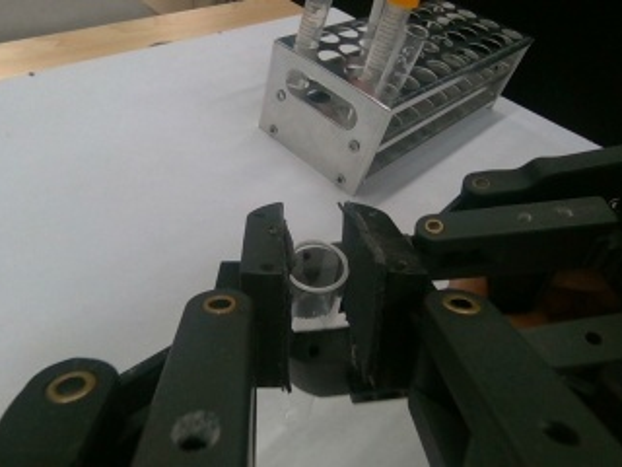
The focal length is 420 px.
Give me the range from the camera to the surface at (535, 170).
5.2 inches.
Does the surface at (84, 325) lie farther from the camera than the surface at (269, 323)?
Yep.
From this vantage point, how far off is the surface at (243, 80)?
15.3 inches.
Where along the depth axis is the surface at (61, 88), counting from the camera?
12.5 inches.
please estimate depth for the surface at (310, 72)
11.3 inches.
